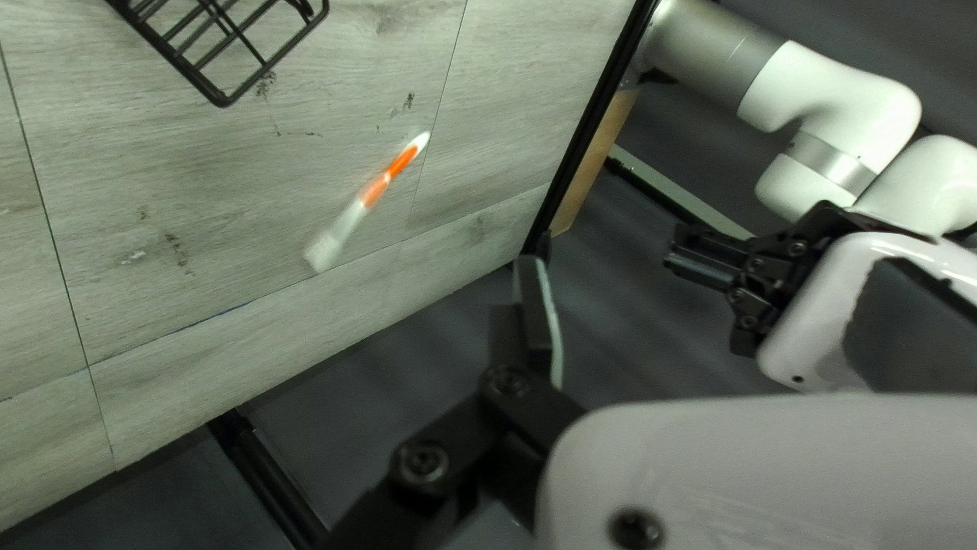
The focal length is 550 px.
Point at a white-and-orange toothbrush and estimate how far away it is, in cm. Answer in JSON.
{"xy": [323, 251], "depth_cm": 51.2}
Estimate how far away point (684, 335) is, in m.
0.90
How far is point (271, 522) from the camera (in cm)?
60.9
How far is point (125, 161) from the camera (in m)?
0.32
